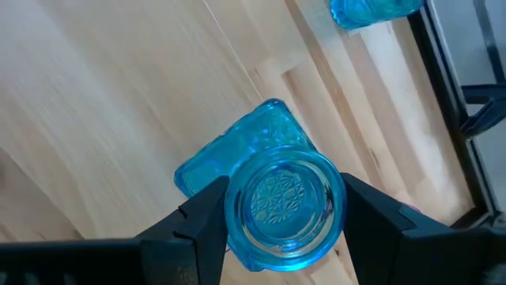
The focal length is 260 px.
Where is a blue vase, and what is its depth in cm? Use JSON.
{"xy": [285, 198], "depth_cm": 9.5}
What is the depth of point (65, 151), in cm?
20.7
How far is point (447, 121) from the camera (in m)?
0.358
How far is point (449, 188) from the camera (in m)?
0.383
